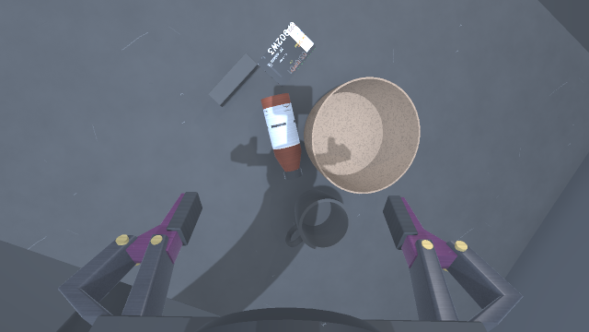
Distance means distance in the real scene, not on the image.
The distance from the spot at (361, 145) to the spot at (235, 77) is 24.1 cm.
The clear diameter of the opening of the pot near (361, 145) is 16.0 cm.
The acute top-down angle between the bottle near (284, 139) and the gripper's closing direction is 76 deg.
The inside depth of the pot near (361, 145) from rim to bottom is 8.6 cm.
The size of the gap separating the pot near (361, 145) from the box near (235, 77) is 10.4 cm.
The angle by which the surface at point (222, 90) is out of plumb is 90 deg.
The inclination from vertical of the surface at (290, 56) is 90 deg.
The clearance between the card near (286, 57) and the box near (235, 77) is 0.6 cm.
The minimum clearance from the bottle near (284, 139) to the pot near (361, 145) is 0.8 cm.
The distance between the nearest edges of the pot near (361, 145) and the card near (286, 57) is 5.9 cm.
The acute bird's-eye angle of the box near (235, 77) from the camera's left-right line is 46 deg.
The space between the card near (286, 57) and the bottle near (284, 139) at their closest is 1.6 cm.
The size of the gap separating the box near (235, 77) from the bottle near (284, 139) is 3.6 cm.
